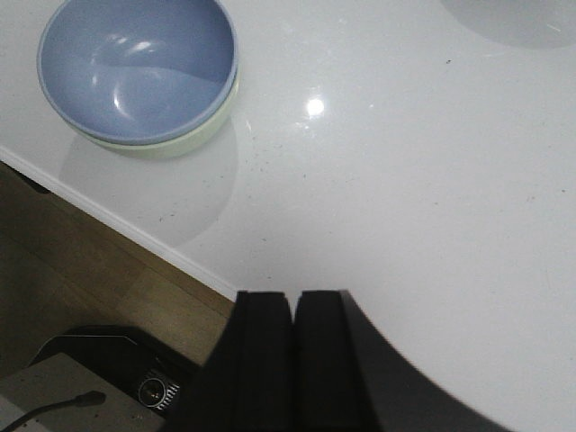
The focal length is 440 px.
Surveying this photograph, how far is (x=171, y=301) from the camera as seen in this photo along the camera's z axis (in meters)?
1.092

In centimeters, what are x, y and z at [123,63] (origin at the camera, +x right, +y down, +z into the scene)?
(-13.0, -11.4, 35.9)

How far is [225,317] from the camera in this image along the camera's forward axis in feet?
3.539

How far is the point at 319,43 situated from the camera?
1.314ft

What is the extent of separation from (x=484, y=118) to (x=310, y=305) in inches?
12.84

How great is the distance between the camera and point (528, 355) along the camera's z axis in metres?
0.307

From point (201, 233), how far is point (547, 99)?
311 mm

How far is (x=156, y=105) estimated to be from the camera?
0.358m

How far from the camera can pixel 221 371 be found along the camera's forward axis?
3.21 inches

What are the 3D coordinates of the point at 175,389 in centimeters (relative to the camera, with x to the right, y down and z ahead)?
(-21.9, 36.5, 88.7)

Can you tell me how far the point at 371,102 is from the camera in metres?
0.379

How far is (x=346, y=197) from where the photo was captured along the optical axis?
0.347 metres

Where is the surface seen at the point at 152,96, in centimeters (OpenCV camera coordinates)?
(-10.8, -8.8, 36.1)

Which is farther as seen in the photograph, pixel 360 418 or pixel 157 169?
pixel 157 169

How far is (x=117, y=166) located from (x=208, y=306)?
785mm

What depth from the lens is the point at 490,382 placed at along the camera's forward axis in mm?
301

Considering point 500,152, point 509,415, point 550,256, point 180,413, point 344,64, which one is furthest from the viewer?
point 344,64

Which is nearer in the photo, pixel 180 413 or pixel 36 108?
pixel 180 413

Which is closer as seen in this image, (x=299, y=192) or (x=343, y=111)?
(x=299, y=192)

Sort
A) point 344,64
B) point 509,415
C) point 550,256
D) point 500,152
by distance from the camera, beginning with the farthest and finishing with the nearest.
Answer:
point 344,64 > point 500,152 > point 550,256 > point 509,415

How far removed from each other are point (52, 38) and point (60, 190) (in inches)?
4.46

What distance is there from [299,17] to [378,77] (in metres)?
0.095

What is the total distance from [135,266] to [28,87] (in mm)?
798
